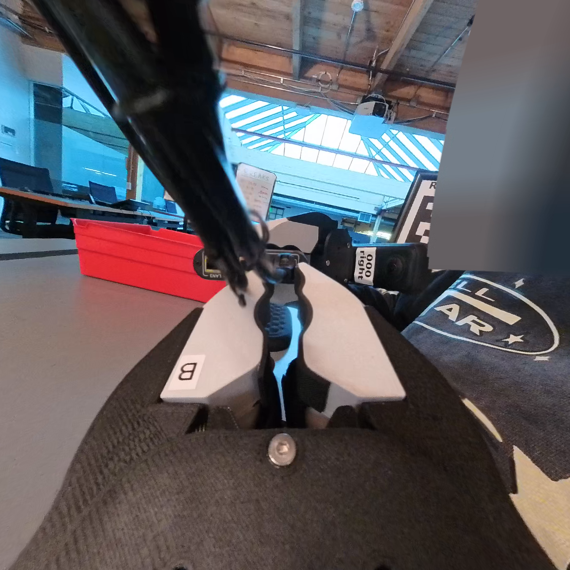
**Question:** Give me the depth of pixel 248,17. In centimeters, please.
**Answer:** 313.5

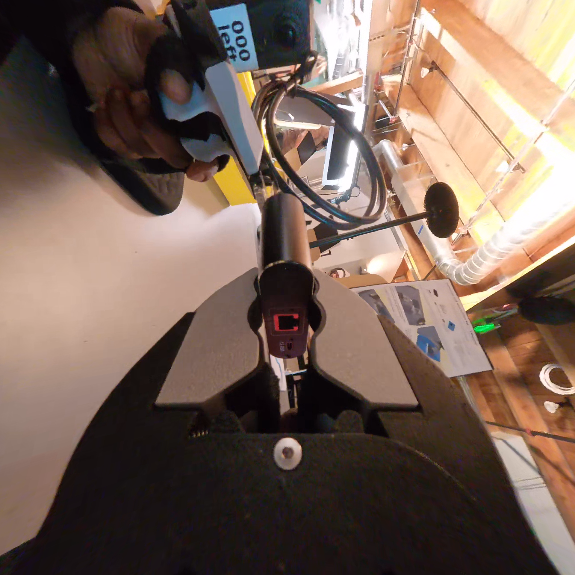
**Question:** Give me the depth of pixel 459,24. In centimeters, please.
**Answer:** 283.7

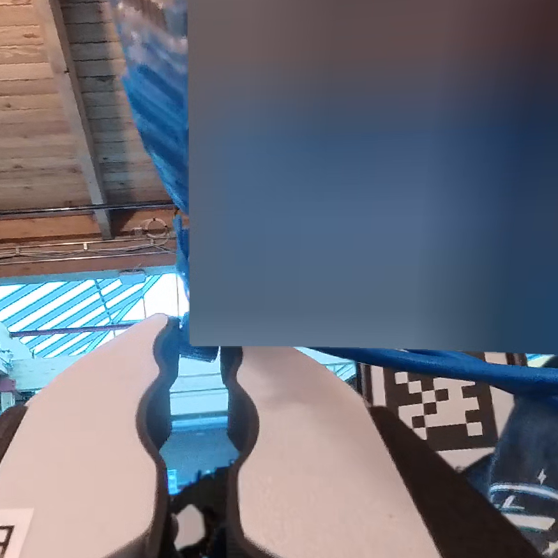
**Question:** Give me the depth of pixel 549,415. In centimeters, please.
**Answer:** 28.6

